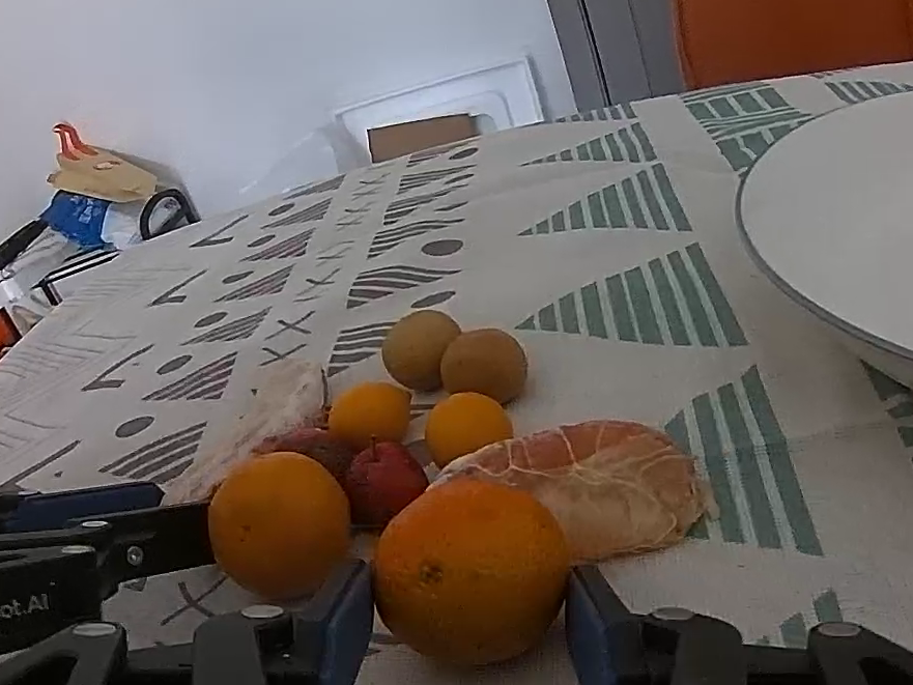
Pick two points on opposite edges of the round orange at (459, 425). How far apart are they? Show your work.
Real size ≈ 2.3 cm
Opposite edges: (424, 440), (502, 407)
Size in the image = √((502 − 424)² + (440 − 407)²) = 85 px
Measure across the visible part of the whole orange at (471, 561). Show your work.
Real size ≈ 3.4 cm
Opposite edges: (448, 662), (490, 483)
Size in the image = √((490 − 448)² + (662 − 483)²) = 184 px
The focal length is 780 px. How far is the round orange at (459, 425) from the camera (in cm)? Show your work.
Depth = focal length × real size ÷ size in the image = 780 × 2.3 ÷ 85 = 21.1 cm
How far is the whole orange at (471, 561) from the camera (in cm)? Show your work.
Depth = focal length × real size ÷ size in the image = 780 × 3.4 ÷ 184 = 14.4 cm
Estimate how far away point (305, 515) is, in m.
0.190
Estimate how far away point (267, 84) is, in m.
1.652
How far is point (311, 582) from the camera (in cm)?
19.4
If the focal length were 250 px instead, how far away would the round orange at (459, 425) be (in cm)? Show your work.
Depth = focal length × real size ÷ size in the image = 250 × 2.3 ÷ 85 = 6.8 cm
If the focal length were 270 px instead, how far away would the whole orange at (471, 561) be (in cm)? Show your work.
Depth = focal length × real size ÷ size in the image = 270 × 3.4 ÷ 184 = 5.0 cm
